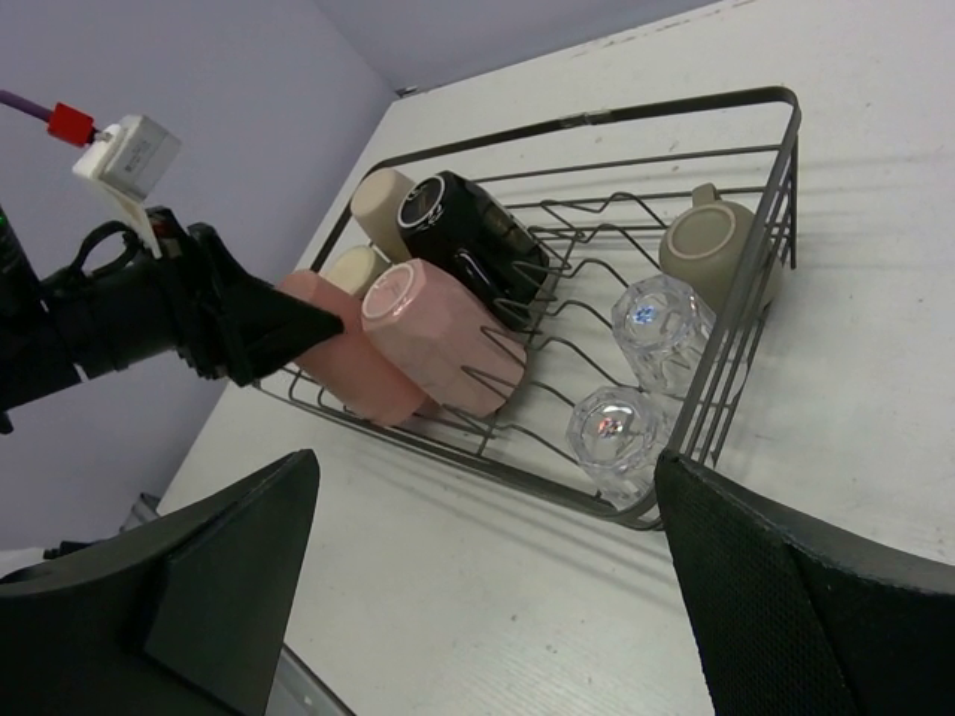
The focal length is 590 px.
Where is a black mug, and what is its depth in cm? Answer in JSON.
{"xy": [452, 224], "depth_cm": 41.9}
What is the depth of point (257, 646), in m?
0.108
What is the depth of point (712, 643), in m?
0.109
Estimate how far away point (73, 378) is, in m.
0.328
